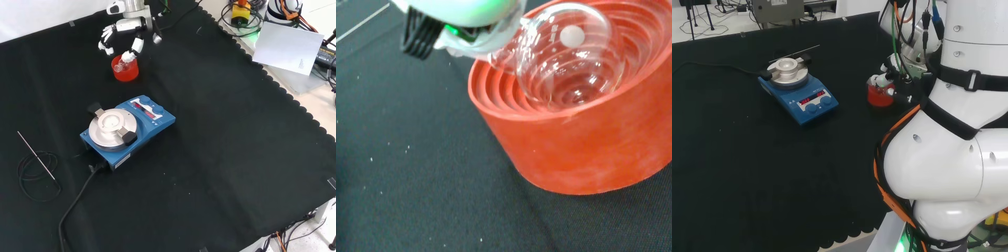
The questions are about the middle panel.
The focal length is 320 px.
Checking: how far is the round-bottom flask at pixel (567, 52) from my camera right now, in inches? 5.5
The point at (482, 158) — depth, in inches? 7.3
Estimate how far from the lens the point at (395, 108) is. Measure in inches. 10.6
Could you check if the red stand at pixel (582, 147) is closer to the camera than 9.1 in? yes
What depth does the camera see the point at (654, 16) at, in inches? 5.4
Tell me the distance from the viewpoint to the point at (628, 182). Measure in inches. 5.3
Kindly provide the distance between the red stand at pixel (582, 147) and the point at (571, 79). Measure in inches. 1.4
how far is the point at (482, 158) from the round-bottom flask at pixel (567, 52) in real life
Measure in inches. 3.1
